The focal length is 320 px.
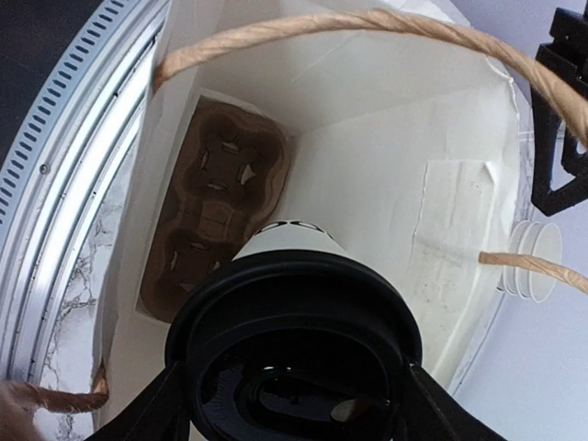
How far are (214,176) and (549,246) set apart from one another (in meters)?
0.39

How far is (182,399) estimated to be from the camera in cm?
7.7

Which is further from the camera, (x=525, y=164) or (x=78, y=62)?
(x=525, y=164)

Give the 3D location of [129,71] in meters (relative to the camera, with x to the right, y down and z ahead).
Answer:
(-0.166, -0.155, 0.281)

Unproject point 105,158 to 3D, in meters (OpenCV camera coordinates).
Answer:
(-0.185, -0.061, 0.283)

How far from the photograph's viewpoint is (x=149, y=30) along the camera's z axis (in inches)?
11.06

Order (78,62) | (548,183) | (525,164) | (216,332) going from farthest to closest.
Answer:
1. (525,164)
2. (78,62)
3. (548,183)
4. (216,332)

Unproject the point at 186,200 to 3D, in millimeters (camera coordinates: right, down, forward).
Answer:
(-100, -18, 305)

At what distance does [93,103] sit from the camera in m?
0.27

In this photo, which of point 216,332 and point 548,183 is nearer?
point 216,332

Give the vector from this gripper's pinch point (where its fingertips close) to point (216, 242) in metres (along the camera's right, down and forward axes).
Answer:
(-0.073, -0.028, 0.226)

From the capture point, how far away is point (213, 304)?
8.5cm

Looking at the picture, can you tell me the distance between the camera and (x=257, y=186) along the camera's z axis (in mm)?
325

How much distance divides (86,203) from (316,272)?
0.29m

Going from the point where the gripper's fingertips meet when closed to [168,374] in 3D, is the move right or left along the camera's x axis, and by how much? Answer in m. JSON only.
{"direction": "left", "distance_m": 0.033}

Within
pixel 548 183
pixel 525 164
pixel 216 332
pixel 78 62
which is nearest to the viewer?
pixel 216 332

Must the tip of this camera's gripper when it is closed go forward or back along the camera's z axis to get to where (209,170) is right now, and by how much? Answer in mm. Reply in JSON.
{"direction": "forward", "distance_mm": 217}

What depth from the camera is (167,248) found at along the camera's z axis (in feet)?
0.99

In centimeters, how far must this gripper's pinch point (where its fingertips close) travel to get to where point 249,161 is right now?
25.6

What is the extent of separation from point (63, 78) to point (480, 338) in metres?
0.81

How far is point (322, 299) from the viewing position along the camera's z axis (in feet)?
0.26

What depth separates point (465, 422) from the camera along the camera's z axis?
54mm

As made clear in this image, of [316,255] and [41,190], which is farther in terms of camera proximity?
[41,190]

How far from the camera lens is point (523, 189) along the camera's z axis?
536 millimetres

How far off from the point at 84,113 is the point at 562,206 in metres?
0.40

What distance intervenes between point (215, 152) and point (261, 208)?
7.5 centimetres

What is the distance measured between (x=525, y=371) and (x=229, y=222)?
61.8 centimetres
